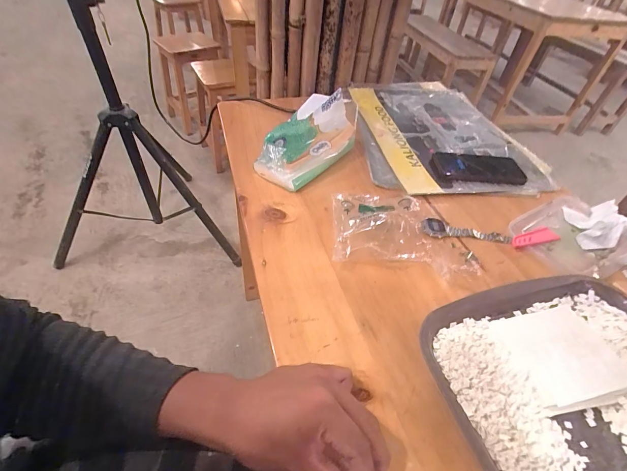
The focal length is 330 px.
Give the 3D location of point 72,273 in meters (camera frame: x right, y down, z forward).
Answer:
(-1.012, 0.159, 1.365)

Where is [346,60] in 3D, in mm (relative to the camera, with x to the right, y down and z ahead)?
(83, -435, 810)

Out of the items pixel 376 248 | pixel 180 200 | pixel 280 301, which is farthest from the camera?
pixel 180 200

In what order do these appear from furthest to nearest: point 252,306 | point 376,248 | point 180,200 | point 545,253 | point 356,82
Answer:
point 180,200
point 252,306
point 356,82
point 545,253
point 376,248

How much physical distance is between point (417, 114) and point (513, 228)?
15.24 inches

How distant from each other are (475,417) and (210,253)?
1276 mm

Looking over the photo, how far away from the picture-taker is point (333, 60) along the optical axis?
32.36 inches

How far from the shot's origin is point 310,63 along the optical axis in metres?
0.812

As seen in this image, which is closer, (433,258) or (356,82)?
(433,258)

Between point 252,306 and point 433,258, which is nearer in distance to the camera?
point 433,258

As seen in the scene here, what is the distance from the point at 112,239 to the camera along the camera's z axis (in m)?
1.511

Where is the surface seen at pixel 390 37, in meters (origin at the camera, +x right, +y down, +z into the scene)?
(0.194, -0.498, 0.820)

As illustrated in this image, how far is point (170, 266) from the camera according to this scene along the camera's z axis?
4.555 ft

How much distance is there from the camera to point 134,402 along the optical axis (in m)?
0.283

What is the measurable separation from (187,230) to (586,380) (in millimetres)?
1492

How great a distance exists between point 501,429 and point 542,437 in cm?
3.7

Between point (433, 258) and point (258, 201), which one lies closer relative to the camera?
point (433, 258)

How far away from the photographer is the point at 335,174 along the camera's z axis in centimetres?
58.3

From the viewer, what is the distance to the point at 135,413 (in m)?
0.280

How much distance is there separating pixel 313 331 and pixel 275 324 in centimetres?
4.4

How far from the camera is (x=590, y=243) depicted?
49.2 cm

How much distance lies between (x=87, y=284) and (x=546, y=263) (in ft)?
5.065

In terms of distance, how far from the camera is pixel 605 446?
0.980 ft
